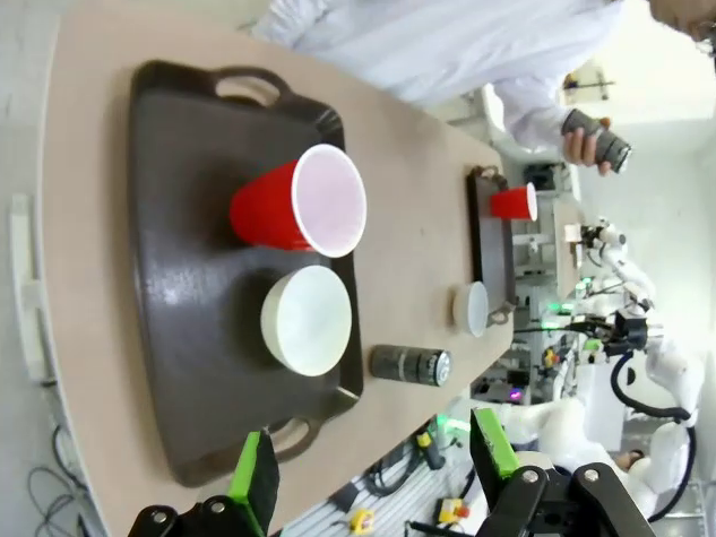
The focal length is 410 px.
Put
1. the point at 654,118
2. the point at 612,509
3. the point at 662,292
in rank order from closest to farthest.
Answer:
the point at 612,509 → the point at 654,118 → the point at 662,292

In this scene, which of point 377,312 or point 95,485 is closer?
point 95,485

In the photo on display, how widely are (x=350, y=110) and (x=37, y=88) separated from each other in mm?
956

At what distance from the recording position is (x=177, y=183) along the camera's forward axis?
0.36m

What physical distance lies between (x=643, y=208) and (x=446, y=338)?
5213mm

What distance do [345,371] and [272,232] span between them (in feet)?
0.80

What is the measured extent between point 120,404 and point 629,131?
490.6cm

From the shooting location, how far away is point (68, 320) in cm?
27.2

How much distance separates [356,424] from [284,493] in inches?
6.21

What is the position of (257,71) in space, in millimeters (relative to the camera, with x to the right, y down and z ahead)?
(-110, -218, 409)

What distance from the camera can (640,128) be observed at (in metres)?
3.49

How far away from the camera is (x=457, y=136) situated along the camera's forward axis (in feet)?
3.04

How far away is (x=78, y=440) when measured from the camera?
268 millimetres

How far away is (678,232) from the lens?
4222 mm

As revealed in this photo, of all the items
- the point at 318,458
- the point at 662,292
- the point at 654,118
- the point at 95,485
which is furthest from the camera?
the point at 662,292

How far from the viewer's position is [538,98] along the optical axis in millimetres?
657

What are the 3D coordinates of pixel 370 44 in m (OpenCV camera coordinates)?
(0.022, -0.357, 0.588)

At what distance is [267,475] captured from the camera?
0.372 ft

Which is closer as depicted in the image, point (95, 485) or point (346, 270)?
point (95, 485)

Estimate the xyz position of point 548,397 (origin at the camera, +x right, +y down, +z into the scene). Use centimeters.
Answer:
(126.4, 84.6, 243.3)

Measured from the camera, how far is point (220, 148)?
0.40 meters

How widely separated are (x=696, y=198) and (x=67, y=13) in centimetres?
601.4

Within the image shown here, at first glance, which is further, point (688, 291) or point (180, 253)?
point (688, 291)
